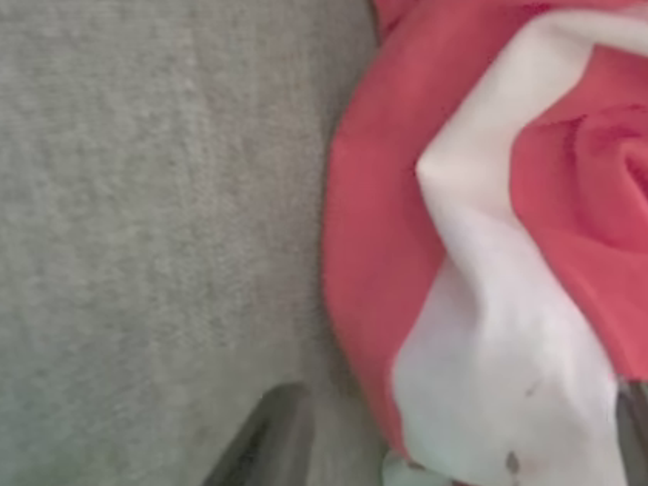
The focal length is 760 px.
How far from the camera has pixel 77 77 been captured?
0.105m

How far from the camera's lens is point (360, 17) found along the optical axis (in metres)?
0.154

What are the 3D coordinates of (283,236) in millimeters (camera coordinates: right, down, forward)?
(-7, -1, 138)

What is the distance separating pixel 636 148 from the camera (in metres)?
0.124

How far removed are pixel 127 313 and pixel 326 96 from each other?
5.9 centimetres

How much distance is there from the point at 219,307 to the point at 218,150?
0.081 ft

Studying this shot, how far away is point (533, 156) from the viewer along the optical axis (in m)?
0.128

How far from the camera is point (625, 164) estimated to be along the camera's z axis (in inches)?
4.85

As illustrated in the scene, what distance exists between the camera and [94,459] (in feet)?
0.352

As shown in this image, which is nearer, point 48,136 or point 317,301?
point 48,136

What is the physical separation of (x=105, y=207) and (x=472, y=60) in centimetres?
5.8

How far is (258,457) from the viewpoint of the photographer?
89 mm

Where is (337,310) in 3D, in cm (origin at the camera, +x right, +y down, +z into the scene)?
(0.2, 1.2, 12.9)

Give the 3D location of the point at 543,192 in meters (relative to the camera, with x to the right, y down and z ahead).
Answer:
(0.038, -0.009, 0.127)

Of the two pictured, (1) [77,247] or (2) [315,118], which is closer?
(1) [77,247]

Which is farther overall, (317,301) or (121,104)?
(317,301)

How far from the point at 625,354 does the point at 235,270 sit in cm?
6.4

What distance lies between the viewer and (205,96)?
123 millimetres

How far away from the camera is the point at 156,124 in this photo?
115 mm

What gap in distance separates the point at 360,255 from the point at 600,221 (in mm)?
41

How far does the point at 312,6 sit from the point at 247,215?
40 millimetres
